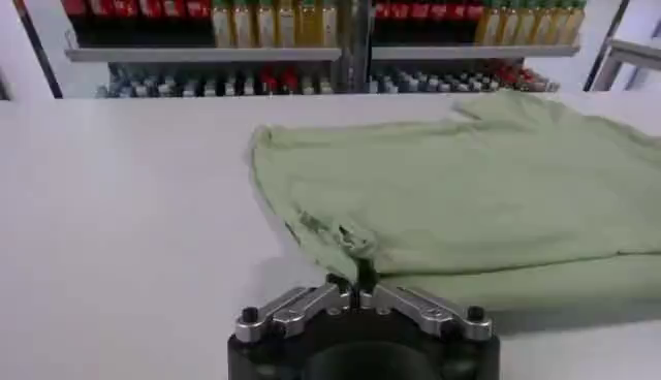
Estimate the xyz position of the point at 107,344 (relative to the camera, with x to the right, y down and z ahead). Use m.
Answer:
(-0.134, 0.090, 0.202)

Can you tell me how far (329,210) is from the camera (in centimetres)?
30.8

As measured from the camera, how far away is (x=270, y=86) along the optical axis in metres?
1.259

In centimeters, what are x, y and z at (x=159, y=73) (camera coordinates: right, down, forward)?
(-68.2, -47.9, 134.4)

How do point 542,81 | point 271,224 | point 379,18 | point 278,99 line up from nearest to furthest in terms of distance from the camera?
point 271,224
point 278,99
point 379,18
point 542,81

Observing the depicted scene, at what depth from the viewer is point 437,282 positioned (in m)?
0.217

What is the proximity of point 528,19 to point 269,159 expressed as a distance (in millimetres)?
1374

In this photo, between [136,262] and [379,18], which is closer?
[136,262]

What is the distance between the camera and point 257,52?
3.799ft

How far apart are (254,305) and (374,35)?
121.4cm

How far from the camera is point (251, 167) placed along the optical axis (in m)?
0.377

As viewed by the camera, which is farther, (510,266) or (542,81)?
(542,81)

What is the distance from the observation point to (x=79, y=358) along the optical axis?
195 millimetres

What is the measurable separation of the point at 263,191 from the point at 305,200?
0.043 meters

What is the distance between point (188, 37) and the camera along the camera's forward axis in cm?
113.4

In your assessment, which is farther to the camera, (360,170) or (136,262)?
(360,170)

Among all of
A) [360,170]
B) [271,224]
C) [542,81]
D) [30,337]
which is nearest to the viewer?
[30,337]

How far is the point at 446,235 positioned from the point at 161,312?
0.217 metres

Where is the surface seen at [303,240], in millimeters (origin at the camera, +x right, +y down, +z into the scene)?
(-22, 36, 268)

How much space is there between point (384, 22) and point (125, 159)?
110.1 centimetres

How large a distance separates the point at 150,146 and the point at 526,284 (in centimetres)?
41.2

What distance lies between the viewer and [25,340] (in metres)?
0.203

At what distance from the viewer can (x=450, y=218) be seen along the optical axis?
11.92 inches
